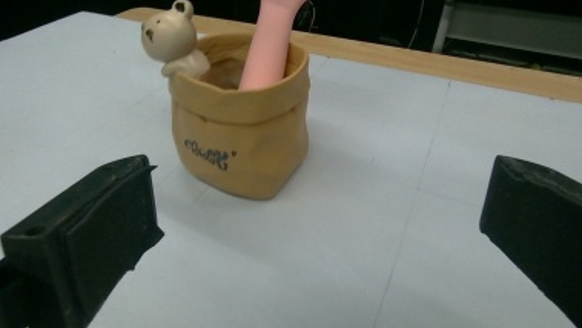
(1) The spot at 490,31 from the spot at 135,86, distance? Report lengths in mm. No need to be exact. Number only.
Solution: 1485
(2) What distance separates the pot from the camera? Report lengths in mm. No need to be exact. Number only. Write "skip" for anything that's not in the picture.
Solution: 168
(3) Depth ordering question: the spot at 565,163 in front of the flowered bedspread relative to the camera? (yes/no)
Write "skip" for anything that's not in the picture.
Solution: skip
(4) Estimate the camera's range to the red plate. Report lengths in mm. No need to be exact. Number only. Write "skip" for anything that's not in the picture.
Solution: skip
